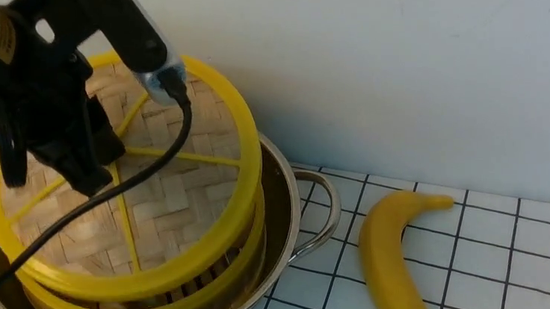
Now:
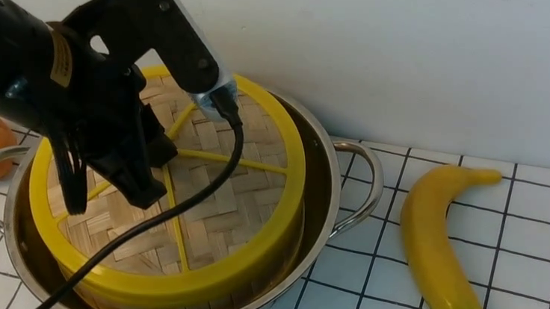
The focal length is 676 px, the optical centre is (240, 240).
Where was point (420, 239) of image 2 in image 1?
[377, 259]
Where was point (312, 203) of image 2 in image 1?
[273, 223]
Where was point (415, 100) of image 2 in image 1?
[372, 128]
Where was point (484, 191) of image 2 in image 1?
[437, 215]
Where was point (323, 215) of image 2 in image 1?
[284, 233]
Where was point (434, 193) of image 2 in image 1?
[390, 216]
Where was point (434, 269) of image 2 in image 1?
[390, 287]
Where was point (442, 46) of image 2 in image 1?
[397, 78]
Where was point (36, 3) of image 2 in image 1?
hidden
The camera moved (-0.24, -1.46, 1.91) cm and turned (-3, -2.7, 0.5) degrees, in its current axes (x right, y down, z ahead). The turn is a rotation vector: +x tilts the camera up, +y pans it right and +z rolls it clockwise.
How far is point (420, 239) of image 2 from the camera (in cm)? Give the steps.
Match in image 1: (377, 259)
Lens distortion: small
With the camera's turn undone = (377, 259) rotated by (3, 2.7, -0.5) degrees = (411, 222)
Parallax in y = 222 - 239 = -17 px
Pixels from centre = 222 - 240 = -18 px
Depth = (focal length × move down - pixels from centre × move ahead) / parallax = (676 × (-1.46) - (-18) × 1.91) / (-17) = (-986.96 - (-34.38)) / (-17) = -952.58 / (-17) = 56.0 cm
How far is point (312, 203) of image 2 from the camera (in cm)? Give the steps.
Match in image 1: (273, 223)
Lens distortion: small
With the camera's turn undone = (273, 223) rotated by (3, 2.7, -0.5) degrees = (305, 187)
Parallax in y = 187 - 203 = -16 px
Pixels from centre = 187 - 240 = -53 px
Depth = (focal length × move down - pixels from centre × move ahead) / parallax = (676 × (-1.46) - (-53) × 1.91) / (-16) = (-986.96 - (-101.23)) / (-16) = -885.73 / (-16) = 55.4 cm
